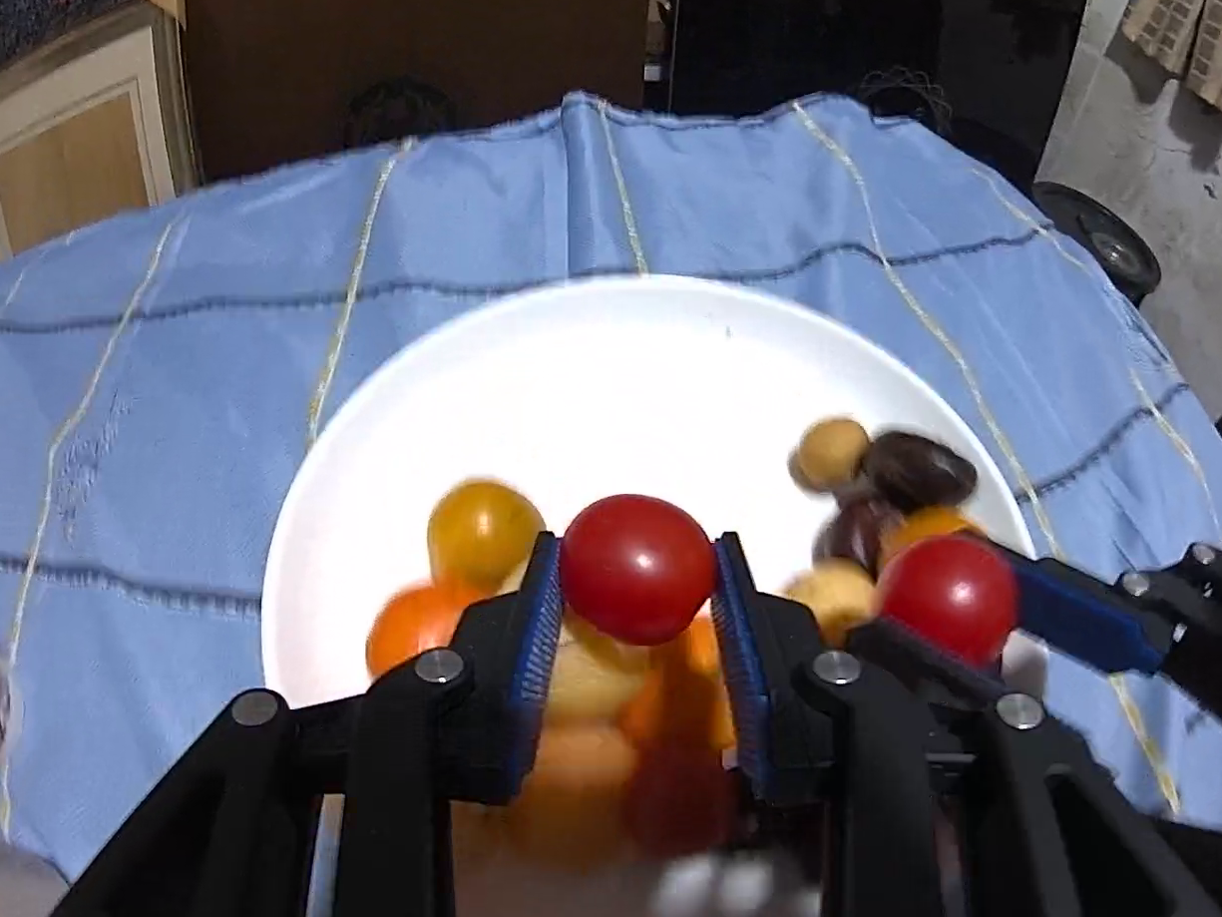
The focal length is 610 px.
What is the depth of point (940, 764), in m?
0.064
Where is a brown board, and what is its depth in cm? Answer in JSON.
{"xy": [414, 12], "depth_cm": 83.1}
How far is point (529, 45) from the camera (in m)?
0.932
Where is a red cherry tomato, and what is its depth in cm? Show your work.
Location: (638, 567)
Edge pixels: (571, 521), (697, 611)
Size in pixels = √((697 − 571)² + (611 − 521)²) = 155 px
Physical size ≈ 2.9 cm
Depth = focal length × physical size ÷ size in pixels = 610 × 2.9 ÷ 155 = 11.4 cm
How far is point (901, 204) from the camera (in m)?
0.379
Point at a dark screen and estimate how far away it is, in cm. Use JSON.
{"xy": [874, 12], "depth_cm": 91.2}
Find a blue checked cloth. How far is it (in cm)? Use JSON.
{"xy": [146, 361], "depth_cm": 24.9}
